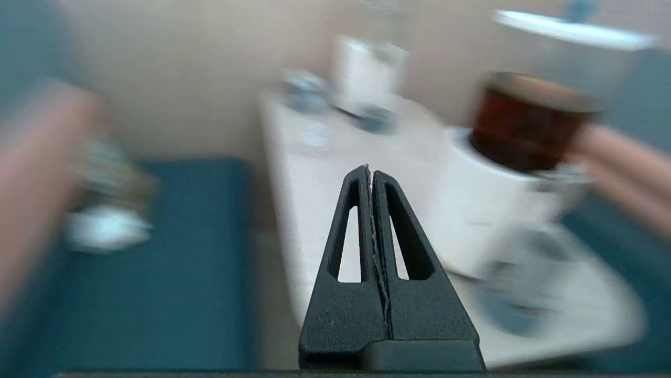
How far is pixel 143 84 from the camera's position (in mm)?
1305

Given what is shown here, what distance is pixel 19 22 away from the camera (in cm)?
88.9

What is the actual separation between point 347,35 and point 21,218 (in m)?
1.24

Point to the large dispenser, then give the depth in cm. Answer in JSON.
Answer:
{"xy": [503, 173], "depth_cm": 53.7}

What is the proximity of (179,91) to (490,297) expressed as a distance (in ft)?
4.35

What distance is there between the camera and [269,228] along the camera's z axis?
5.872 feet

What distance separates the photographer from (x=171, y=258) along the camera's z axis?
3.338ft

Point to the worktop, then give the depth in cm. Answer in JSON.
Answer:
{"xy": [293, 173], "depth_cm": 90.9}

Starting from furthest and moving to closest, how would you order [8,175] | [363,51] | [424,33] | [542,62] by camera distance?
[424,33], [363,51], [8,175], [542,62]

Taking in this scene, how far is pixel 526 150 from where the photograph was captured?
1.717 feet

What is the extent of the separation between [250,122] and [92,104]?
59.7 centimetres

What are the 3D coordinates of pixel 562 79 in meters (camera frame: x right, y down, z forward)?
(0.316, -0.160, 0.475)

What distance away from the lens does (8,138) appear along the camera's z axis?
780 millimetres

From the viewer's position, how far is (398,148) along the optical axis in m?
1.10

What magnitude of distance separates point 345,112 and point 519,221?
0.86 meters

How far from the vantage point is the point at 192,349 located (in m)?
0.79

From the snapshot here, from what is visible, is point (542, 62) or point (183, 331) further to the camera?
point (183, 331)

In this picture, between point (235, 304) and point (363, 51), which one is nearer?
point (235, 304)

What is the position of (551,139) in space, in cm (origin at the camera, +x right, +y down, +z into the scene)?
(32.1, -8.0, 50.7)
